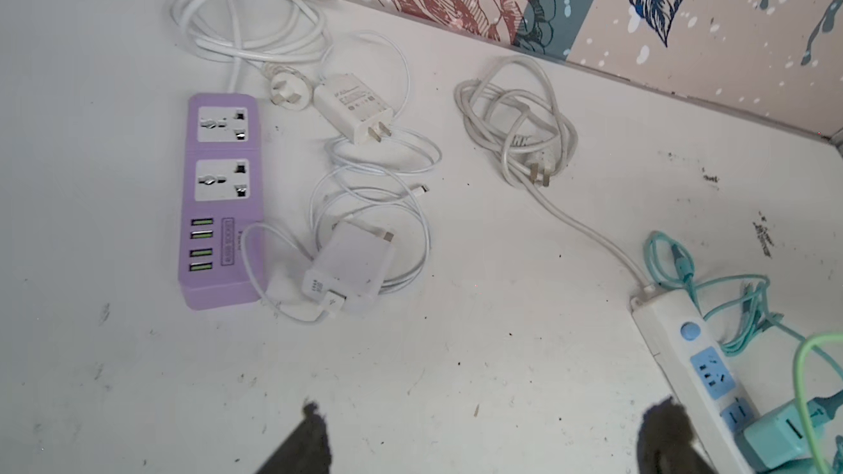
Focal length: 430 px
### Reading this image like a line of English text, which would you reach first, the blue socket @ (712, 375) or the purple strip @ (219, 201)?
the purple strip

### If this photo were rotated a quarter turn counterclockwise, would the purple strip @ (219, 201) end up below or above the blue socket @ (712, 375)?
below

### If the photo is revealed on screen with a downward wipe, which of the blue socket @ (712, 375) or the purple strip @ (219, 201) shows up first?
the purple strip

